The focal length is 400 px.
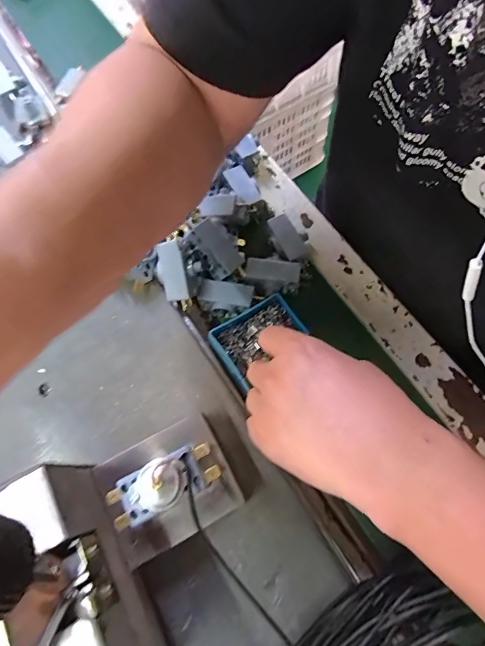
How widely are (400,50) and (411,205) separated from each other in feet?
0.462

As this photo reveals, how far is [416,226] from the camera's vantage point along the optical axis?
344 millimetres

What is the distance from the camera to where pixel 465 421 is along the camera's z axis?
308mm

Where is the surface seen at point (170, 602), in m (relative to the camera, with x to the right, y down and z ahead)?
(-0.046, 0.179, 0.254)

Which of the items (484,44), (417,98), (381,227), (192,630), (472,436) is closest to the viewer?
(484,44)

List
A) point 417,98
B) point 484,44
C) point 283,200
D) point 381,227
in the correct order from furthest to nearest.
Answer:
point 283,200, point 381,227, point 417,98, point 484,44

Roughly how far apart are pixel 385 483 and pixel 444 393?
0.164 metres

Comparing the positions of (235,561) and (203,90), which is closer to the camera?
(203,90)

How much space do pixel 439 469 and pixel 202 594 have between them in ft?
0.572

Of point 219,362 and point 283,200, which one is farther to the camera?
point 283,200

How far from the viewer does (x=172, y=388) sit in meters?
0.303

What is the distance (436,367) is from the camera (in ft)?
1.066

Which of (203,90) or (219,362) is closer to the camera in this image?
(203,90)

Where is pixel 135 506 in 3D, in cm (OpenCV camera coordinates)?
(-6.2, 10.7, 23.2)

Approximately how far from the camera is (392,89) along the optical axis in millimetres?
242

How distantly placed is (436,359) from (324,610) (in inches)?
7.91

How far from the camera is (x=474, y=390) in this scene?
31.7cm

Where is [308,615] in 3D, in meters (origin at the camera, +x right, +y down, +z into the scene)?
(0.040, 0.180, 0.244)

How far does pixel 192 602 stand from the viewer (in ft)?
0.833

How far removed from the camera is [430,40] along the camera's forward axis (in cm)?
19.2

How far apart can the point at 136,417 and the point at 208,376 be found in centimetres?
6.1

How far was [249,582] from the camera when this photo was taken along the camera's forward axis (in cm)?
25.5
